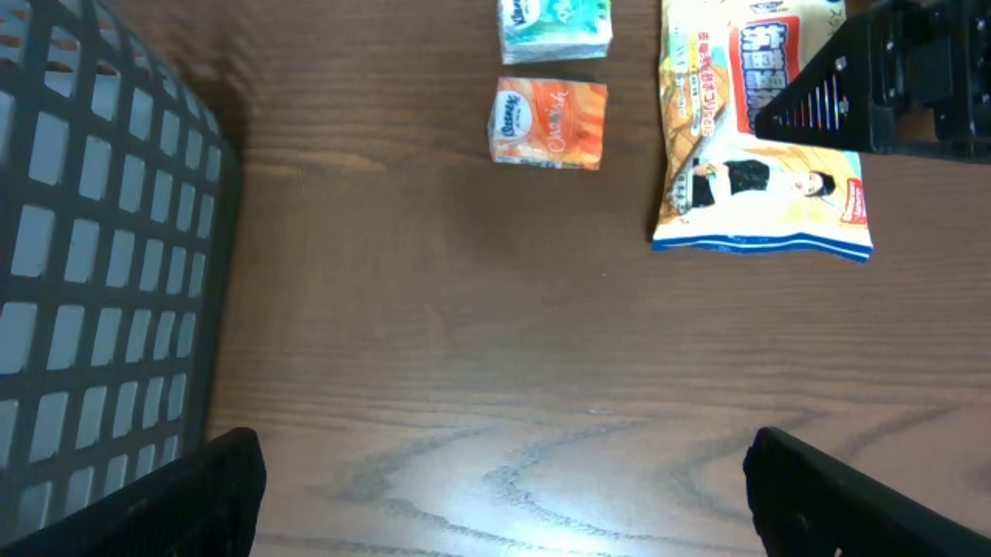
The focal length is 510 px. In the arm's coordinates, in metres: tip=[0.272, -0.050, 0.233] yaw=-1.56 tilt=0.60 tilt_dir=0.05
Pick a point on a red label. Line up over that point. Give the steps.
Red label: at (765, 39)
Spot straight below the gripper: (507, 382)
Offset right in the picture ≈ 0.166 m
Offset up in the picture ≈ 0.222 m
Picture right, in the arm's axes = (cos(yaw), sin(yaw)) = (cos(-1.56), sin(-1.56)) = (0.011, -1.000)
Picture up, in the arm's axes = (-sin(yaw), cos(yaw)) = (1.000, 0.011)
Move = offset right × picture right + offset up × picture up = 0.166 × (0.011, -1.000) + 0.222 × (1.000, 0.011) = (0.224, -0.164) m
Target = tip + move = (0.272, -0.050) + (0.224, -0.164) = (0.496, -0.214) m
Length of the move = √(0.224² + (-0.164)²) = 0.278 m
Lined up before the move (within 0.02 m)? 0.278 ≥ 0.02, so no
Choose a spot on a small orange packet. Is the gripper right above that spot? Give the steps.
Small orange packet: at (548, 113)
Spot straight below the gripper: (507, 382)
Offset right in the picture ≈ 0.027 m
Offset up in the picture ≈ 0.175 m
Picture right, in the arm's axes = (cos(yaw), sin(yaw)) = (cos(-1.56), sin(-1.56)) = (0.011, -1.000)
Picture up, in the arm's axes = (-sin(yaw), cos(yaw)) = (1.000, 0.011)
Move = offset right × picture right + offset up × picture up = 0.027 × (0.011, -1.000) + 0.175 × (1.000, 0.011) = (0.175, -0.025) m
Target = tip + move = (0.272, -0.050) + (0.175, -0.025) = (0.447, -0.075) m
Length of the move = √(0.175² + (-0.025)²) = 0.177 m
Lined up (within 0.02 m)? 0.177 ≥ 0.02, so no
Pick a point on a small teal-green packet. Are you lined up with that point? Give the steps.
Small teal-green packet: at (552, 30)
Spot straight below the gripper: (507, 382)
Offset right in the picture ≈ 0.029 m
Offset up in the picture ≈ 0.232 m
Picture right, in the arm's axes = (cos(yaw), sin(yaw)) = (cos(-1.56), sin(-1.56)) = (0.011, -1.000)
Picture up, in the arm's axes = (-sin(yaw), cos(yaw)) = (1.000, 0.011)
Move = offset right × picture right + offset up × picture up = 0.029 × (0.011, -1.000) + 0.232 × (1.000, 0.011) = (0.232, -0.026) m
Target = tip + move = (0.272, -0.050) + (0.232, -0.026) = (0.504, -0.076) m
Length of the move = √(0.232² + (-0.026)²) = 0.233 m
Lined up (within 0.02 m)? 0.233 ≥ 0.02, so no
